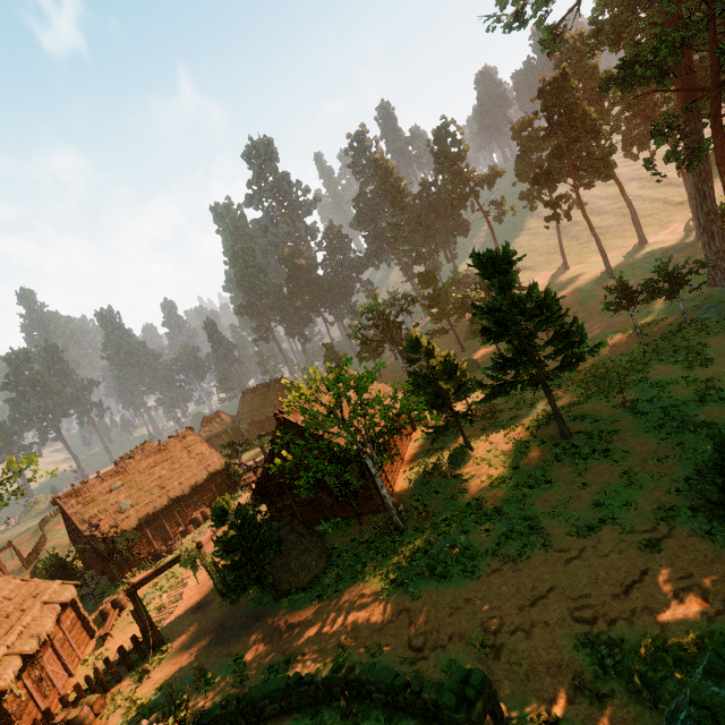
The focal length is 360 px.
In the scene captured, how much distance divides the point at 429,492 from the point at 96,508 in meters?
28.3

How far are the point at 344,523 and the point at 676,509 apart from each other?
1642 cm

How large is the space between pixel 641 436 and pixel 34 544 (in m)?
70.2

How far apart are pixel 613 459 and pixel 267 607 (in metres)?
18.4

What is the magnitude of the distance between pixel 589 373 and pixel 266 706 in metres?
28.8

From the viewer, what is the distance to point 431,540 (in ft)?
59.4

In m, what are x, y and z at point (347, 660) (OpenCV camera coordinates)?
(-0.53, 10.32, 12.53)

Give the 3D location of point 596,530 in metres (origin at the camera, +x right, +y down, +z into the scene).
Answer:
(9.23, 6.63, 14.30)

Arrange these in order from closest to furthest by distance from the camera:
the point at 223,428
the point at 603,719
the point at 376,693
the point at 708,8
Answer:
1. the point at 603,719
2. the point at 376,693
3. the point at 708,8
4. the point at 223,428

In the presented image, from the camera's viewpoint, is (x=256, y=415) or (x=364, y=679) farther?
(x=256, y=415)

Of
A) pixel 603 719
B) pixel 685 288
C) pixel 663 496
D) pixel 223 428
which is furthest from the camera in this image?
pixel 223 428

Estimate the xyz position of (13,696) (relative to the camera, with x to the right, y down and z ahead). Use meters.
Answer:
(-15.29, 14.60, 15.86)

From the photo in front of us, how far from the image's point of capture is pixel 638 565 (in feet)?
40.3

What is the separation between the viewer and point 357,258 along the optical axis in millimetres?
78562

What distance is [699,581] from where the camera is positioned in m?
10.9

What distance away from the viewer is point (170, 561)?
63.8ft

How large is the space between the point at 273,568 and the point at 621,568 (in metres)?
15.9

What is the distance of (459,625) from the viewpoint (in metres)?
13.3

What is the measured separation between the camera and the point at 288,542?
761 inches

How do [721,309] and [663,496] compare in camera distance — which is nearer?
[663,496]

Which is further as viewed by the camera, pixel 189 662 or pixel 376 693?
pixel 189 662

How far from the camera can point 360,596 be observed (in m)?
16.7

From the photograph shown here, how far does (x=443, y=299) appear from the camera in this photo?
55.4 m
